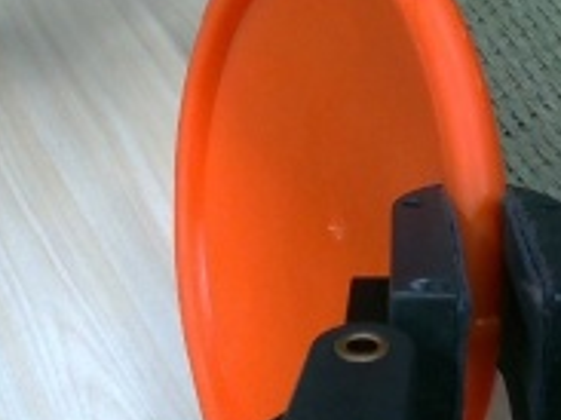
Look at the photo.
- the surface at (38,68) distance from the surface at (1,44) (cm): 3.7
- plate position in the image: (311,176)
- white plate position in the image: No white plate in view
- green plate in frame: No
